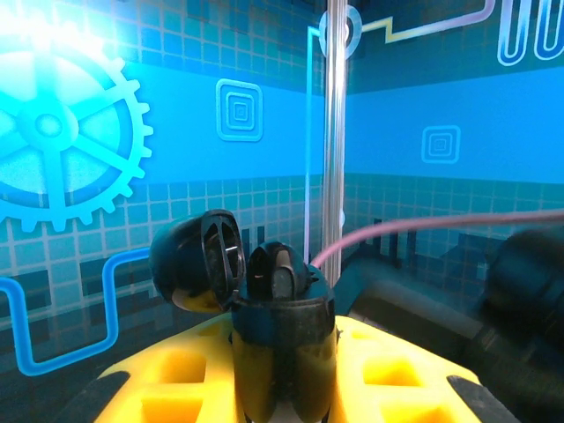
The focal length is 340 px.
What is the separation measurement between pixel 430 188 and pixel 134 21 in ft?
2.053

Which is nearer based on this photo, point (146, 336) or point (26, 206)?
point (26, 206)

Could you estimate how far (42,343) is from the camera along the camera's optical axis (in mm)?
482

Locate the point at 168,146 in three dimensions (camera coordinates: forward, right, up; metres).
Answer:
(0.585, -0.193, 0.110)

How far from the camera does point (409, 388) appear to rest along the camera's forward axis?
0.205 ft

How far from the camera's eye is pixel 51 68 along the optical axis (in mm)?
455

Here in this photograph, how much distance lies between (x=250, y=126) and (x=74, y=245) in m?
0.386

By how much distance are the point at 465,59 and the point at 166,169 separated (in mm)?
592

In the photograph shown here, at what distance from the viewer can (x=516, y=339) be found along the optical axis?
156mm

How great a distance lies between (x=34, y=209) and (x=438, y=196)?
70.9 centimetres

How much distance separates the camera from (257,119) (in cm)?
71.2

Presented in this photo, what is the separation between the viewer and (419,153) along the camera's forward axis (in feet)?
2.397

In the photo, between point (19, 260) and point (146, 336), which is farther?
point (146, 336)

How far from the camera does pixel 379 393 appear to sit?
6.1 cm

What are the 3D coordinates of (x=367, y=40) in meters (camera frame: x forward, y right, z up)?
(0.780, 0.197, 0.389)

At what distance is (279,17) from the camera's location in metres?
0.720

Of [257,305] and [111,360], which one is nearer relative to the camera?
[257,305]
